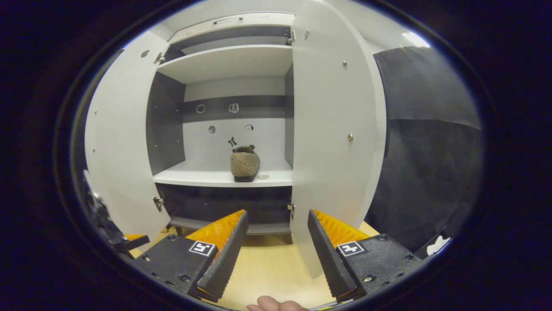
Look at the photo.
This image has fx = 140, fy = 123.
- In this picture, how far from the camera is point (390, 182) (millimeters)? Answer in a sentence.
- Seen from the camera, point (390, 182) lies at a depth of 730 mm.
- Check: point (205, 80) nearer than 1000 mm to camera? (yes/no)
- yes
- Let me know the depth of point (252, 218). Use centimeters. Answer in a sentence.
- Point (252, 218) sits 45.3 cm from the camera.
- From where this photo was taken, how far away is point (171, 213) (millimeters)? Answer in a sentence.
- Point (171, 213) sits 386 mm from the camera.
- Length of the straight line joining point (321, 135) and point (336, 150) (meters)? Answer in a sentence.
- The distance of point (321, 135) from point (336, 150) is about 0.042 m.
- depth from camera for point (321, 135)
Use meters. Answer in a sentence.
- Looking through the camera, point (321, 135) is about 0.183 m away.
